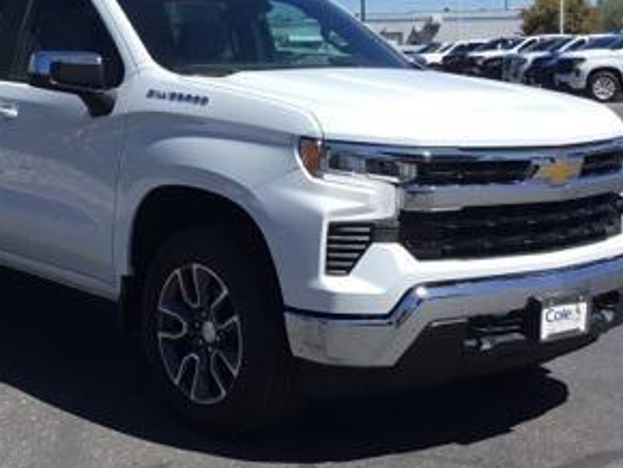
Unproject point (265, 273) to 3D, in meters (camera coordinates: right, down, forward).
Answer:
(-0.18, 0.15, 4.64)

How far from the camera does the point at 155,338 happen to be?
5.07 metres

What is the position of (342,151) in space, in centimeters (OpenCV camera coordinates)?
(11, -30, 439)

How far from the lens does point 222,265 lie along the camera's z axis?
4.70m

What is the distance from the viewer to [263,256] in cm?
467

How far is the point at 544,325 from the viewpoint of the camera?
4.73 meters

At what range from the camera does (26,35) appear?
5.95 m

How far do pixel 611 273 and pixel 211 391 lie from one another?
167 centimetres

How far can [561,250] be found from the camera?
4.92 metres

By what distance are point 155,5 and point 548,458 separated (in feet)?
8.67

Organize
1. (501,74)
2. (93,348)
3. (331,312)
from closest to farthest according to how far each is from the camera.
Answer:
(331,312), (93,348), (501,74)

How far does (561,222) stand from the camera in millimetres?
4933

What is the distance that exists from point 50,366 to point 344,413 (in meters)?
1.54

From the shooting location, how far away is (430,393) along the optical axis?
5672 millimetres

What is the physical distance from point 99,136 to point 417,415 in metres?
1.82

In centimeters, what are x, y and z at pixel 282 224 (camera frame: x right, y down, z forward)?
(-11, -4, 444)

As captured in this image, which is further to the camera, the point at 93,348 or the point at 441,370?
the point at 93,348

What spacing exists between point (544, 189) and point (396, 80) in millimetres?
927

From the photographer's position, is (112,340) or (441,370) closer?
(441,370)

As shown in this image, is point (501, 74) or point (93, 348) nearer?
point (93, 348)

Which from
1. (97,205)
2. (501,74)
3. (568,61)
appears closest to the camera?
(97,205)

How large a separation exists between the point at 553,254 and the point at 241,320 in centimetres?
124

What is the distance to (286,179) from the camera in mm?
4445
